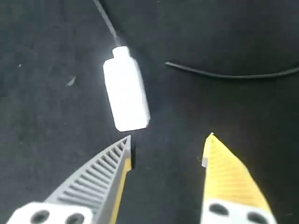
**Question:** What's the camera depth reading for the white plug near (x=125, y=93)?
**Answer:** 13.7 cm.

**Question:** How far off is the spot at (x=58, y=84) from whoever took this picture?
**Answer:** 16.4 cm.

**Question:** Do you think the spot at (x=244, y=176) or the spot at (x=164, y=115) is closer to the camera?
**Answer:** The spot at (x=244, y=176).

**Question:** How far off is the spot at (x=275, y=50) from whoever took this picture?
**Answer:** 15.5 cm.

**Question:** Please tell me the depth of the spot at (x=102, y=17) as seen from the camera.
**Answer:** 15.4 cm.

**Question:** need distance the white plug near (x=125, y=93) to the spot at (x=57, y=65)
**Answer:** 6.3 cm.

